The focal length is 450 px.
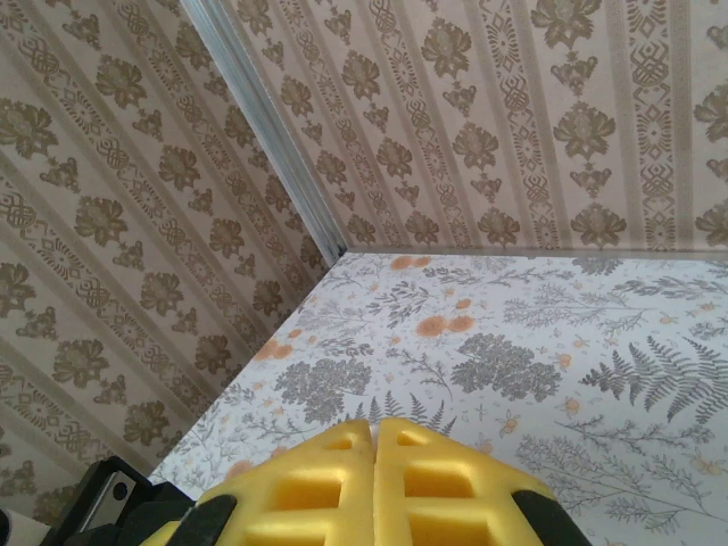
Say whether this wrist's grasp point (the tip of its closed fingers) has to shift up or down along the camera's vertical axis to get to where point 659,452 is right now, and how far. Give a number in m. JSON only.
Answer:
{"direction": "down", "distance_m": 0.115}

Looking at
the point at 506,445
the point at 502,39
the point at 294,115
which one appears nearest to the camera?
the point at 506,445

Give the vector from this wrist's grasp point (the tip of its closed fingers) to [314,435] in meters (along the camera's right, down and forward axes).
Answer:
(-0.065, 0.161, 0.443)

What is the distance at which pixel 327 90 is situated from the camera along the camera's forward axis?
0.697 m

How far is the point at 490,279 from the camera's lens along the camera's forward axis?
2.075ft

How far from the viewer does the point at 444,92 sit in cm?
59.3

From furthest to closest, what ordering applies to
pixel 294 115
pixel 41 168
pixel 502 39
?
pixel 294 115
pixel 41 168
pixel 502 39

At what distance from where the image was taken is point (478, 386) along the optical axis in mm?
496

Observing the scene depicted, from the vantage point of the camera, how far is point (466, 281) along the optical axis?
0.651 meters

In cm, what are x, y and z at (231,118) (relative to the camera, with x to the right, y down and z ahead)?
(-23.1, -26.1, 75.2)

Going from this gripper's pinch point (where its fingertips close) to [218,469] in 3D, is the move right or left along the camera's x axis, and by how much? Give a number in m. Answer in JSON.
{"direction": "left", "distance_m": 0.188}

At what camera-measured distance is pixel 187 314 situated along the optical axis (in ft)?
2.326

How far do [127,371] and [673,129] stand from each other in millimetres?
764

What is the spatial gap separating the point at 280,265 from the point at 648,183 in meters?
0.602

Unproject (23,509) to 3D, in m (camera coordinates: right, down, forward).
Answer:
(-0.437, 0.300, 0.559)

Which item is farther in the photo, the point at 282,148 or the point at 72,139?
the point at 282,148

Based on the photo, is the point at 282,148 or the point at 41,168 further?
the point at 282,148

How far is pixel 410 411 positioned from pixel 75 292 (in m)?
0.466

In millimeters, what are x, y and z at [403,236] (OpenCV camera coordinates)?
(66, -68, 822)

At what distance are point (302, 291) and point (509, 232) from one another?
1.363 feet

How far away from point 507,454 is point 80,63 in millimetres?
700

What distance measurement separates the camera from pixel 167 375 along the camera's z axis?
689 millimetres

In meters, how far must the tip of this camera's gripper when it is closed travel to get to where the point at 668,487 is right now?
0.371

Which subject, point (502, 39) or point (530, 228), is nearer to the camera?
point (502, 39)

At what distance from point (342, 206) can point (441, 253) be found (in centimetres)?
22.5

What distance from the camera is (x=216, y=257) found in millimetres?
745

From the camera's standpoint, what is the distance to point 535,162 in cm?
58.7
